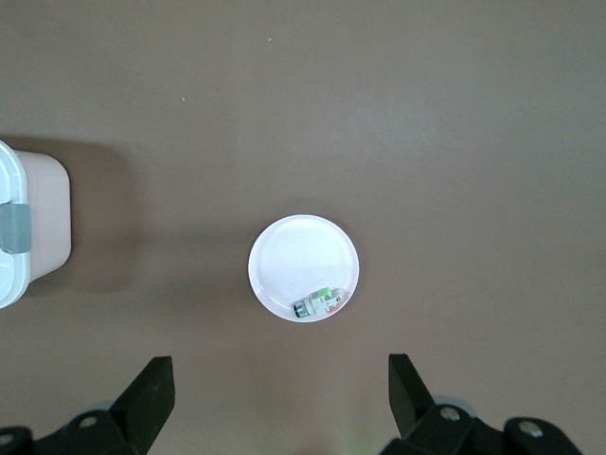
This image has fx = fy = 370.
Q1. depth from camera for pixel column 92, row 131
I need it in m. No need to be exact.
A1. It's 0.60 m away.

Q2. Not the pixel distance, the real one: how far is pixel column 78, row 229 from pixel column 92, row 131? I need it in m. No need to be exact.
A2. The distance is about 0.17 m.

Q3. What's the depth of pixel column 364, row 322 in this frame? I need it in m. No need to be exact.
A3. It's 0.64 m away.

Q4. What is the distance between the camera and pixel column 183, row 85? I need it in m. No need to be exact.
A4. 0.59 m from the camera.

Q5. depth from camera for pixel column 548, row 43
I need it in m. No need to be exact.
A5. I'd say 0.57 m.

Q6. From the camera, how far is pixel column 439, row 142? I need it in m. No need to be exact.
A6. The depth is 0.59 m.

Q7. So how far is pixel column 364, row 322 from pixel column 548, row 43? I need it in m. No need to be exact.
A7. About 0.54 m.

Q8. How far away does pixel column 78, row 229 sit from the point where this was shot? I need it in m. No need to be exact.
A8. It's about 0.63 m away.

